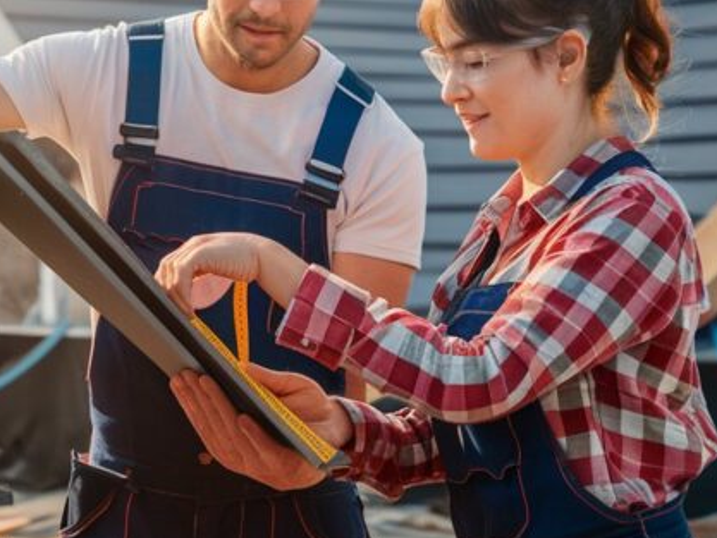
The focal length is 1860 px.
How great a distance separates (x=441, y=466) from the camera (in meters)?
2.55

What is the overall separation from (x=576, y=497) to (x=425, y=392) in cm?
24

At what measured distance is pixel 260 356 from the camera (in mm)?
2968

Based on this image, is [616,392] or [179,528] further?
[179,528]

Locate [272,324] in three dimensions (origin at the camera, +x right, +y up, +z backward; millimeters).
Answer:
(-138, -88, -2994)

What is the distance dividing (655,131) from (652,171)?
0.87ft

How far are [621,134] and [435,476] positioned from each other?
1.76 feet

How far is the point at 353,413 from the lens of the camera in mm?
2545

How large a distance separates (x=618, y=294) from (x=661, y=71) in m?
0.43

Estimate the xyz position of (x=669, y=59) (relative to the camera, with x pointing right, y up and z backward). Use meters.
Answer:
(0.42, 0.29, -2.54)

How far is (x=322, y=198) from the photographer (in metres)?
2.98

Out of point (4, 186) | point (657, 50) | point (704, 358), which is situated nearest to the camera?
point (4, 186)

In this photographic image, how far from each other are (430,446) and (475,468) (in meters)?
0.21

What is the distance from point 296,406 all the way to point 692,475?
535 millimetres

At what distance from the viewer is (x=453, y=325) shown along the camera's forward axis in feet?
8.01

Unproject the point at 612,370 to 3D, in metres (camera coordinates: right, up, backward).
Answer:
(0.31, -0.12, -2.29)

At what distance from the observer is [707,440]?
7.81ft

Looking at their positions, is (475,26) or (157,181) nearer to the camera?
(475,26)

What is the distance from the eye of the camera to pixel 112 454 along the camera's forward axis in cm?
293

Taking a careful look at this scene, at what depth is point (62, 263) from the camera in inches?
88.7

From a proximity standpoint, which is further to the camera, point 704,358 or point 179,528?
point 704,358

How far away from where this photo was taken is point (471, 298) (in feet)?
8.01

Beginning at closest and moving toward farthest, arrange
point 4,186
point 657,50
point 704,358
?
point 4,186
point 657,50
point 704,358
